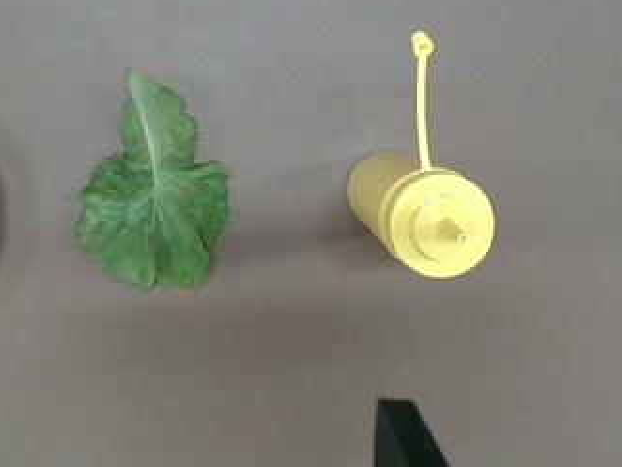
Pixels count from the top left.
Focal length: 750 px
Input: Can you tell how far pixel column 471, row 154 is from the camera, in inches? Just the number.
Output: 23.9
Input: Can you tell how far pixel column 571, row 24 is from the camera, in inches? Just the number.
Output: 23.4
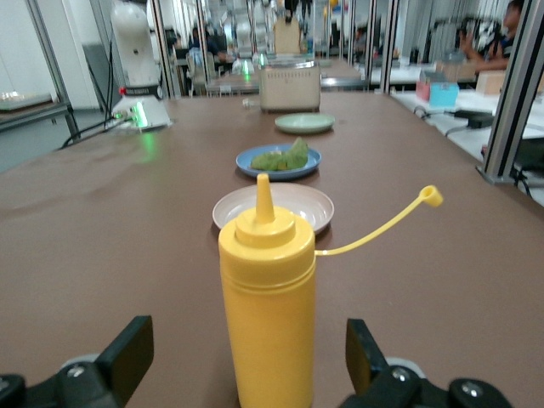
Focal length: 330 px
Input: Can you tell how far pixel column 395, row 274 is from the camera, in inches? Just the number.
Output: 16.3
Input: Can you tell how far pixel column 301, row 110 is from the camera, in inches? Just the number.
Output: 52.6
